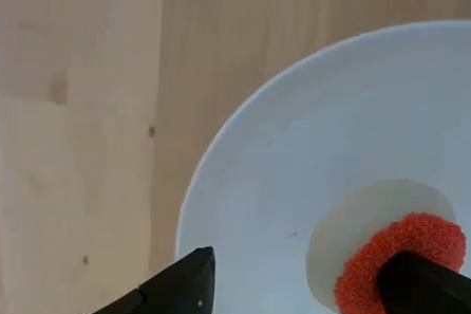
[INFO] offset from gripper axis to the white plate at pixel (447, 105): Right by 6 centimetres; up by 4 centimetres.
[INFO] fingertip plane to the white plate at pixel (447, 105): 4 centimetres.
